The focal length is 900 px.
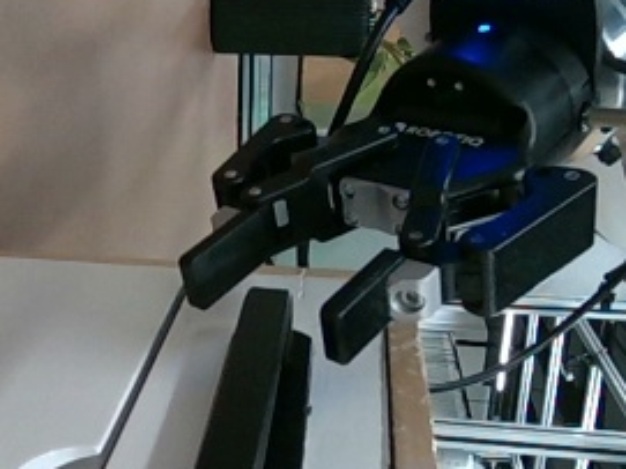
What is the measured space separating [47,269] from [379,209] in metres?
0.148

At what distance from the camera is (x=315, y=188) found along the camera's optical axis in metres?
0.328

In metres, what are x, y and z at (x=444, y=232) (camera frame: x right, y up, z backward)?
(0.042, 0.001, -0.302)

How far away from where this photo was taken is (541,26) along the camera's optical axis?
345 mm

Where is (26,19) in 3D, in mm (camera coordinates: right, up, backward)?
(-158, 119, -483)

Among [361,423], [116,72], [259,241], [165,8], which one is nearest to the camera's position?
[361,423]

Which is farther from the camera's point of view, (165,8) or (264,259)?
(165,8)

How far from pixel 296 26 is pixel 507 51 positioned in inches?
30.89

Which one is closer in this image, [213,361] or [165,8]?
[213,361]

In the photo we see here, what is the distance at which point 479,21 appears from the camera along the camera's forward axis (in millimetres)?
350

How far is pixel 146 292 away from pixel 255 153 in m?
0.070

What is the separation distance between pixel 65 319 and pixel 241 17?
81.3 cm

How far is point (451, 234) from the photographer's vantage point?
0.993 ft

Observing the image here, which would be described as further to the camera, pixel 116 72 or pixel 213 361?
pixel 116 72

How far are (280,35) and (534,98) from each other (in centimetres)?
80.7

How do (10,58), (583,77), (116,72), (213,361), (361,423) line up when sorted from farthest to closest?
1. (116,72)
2. (10,58)
3. (583,77)
4. (213,361)
5. (361,423)

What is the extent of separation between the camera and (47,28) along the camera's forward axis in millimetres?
519

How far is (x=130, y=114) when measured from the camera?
73.9 cm

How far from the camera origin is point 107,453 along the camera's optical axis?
0.255m

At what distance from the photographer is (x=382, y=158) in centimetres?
33.3

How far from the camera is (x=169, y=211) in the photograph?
927 mm

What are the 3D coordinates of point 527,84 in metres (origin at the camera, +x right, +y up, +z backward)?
(0.073, 0.052, -0.326)

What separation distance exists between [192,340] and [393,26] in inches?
5.75
